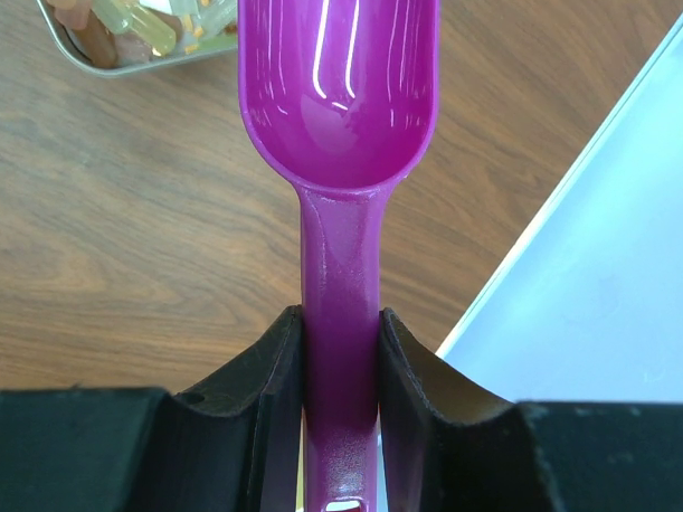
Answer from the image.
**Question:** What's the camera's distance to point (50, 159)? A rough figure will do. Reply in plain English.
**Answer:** That's 10 inches.

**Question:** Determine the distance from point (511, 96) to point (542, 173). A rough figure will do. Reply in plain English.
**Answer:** That's roughly 4 inches.

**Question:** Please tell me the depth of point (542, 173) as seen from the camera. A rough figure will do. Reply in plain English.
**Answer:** I'd estimate 17 inches.

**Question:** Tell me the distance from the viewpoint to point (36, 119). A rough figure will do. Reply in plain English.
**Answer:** Around 10 inches.

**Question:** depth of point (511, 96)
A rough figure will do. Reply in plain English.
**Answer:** The camera is 15 inches from point (511, 96).

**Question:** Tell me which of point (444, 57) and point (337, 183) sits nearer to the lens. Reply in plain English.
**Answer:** I'd say point (337, 183).

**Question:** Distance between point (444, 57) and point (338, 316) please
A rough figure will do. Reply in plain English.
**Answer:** They're about 11 inches apart.

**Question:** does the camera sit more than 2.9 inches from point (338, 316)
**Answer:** yes

